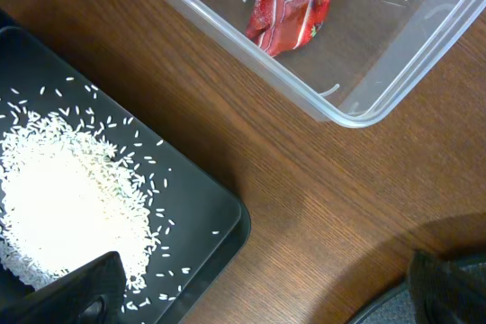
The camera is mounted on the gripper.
Are my fingertips within 600 millimeters of the black tray at pixel (20, 66)?
(1) Yes
(2) No
1
